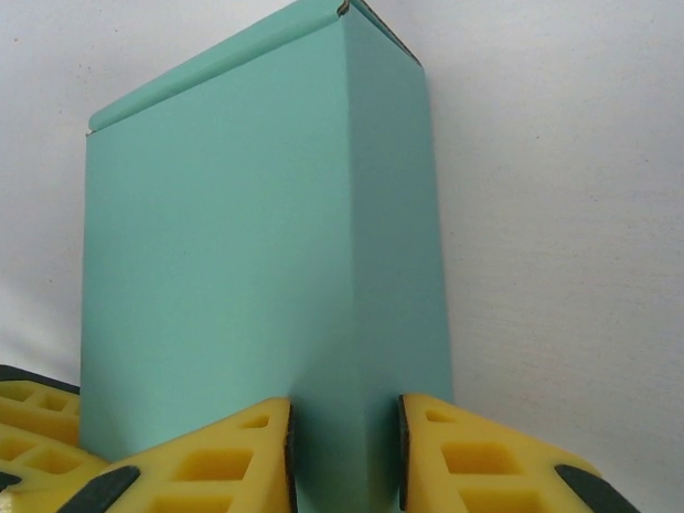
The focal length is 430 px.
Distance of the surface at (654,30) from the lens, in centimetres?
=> 9.4 cm or so.
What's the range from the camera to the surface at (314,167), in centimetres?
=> Maybe 8.7 cm.
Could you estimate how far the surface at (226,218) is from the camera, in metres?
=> 0.101 m.
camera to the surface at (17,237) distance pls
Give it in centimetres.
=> It's 25.4 cm away.
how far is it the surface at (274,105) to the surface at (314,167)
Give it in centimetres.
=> They're about 1.9 cm apart.
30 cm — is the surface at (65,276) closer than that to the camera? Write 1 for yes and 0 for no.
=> 1
